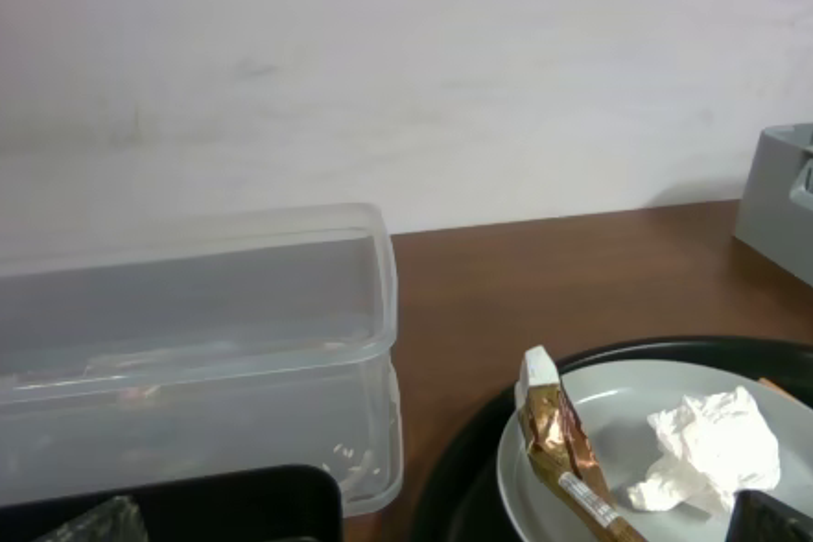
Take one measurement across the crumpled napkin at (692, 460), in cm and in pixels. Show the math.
Physical size ≈ 8.0 cm
Edge pixels: (624, 495), (766, 424)
Apparent size = √((766 − 624)² + (495 − 424)²) = 159 px
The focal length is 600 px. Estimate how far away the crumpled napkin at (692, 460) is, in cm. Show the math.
Distance = focal length × physical size / apparent size = 600 × 8.0 / 159 = 30.2 cm
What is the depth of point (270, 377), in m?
0.257
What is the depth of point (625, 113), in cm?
62.3
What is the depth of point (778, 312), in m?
0.479
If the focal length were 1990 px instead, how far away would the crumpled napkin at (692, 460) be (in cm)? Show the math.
Distance = focal length × physical size / apparent size = 1990 × 8.0 / 159 = 100.1 cm
